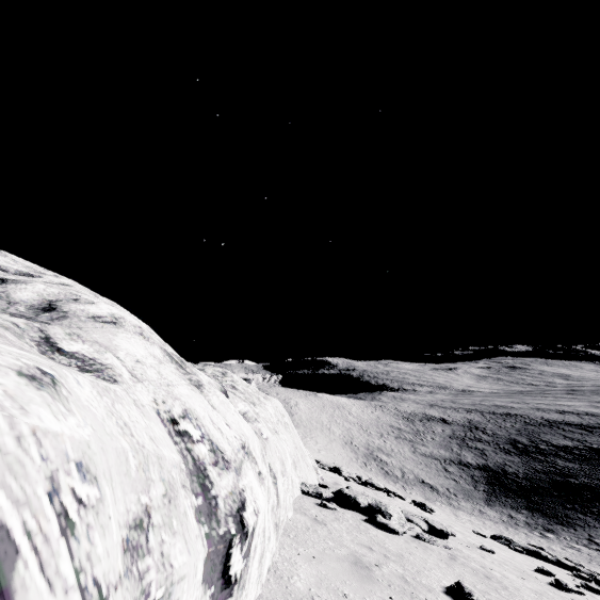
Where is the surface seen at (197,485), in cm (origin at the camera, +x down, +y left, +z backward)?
(181, 101, -335)

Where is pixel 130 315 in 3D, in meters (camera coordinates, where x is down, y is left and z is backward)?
(0.27, 2.74, -5.41)

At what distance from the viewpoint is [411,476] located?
59867mm

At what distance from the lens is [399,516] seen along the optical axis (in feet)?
37.7

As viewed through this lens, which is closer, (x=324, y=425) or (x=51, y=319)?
(x=51, y=319)

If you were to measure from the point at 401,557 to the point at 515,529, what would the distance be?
50.2m

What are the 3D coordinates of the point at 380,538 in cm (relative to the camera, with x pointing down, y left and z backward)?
(596, -200, -873)

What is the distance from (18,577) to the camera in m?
1.26

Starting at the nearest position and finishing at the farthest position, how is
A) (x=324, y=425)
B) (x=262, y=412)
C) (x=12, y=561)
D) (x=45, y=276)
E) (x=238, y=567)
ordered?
(x=12, y=561) → (x=238, y=567) → (x=45, y=276) → (x=262, y=412) → (x=324, y=425)

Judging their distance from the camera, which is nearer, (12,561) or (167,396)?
(12,561)

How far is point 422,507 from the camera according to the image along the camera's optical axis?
65.0 feet

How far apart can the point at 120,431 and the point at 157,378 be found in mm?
1537

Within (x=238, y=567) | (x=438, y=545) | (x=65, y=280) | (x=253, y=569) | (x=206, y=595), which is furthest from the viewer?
(x=438, y=545)

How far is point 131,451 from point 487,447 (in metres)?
87.8

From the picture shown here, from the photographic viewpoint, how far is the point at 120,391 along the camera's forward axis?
10.1 feet

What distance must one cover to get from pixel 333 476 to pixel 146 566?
19212 millimetres

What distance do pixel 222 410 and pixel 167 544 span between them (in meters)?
2.20

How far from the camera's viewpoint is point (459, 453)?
7133cm

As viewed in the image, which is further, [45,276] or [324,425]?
[324,425]

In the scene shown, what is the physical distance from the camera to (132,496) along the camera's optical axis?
2.33 metres

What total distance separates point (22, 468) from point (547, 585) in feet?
43.3

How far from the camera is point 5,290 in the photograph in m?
4.20

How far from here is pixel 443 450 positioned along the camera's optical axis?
72.8 metres
